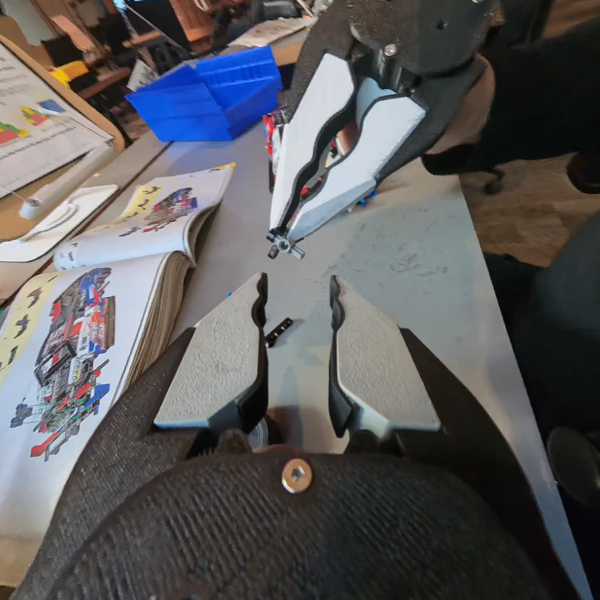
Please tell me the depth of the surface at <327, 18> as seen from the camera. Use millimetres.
135 millimetres

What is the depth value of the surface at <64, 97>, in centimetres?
45.1 centimetres

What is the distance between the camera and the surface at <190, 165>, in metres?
0.512 metres

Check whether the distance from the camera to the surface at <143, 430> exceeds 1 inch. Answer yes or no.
yes

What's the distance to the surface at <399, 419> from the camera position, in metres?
0.064 metres

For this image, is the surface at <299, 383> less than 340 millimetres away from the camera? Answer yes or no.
yes

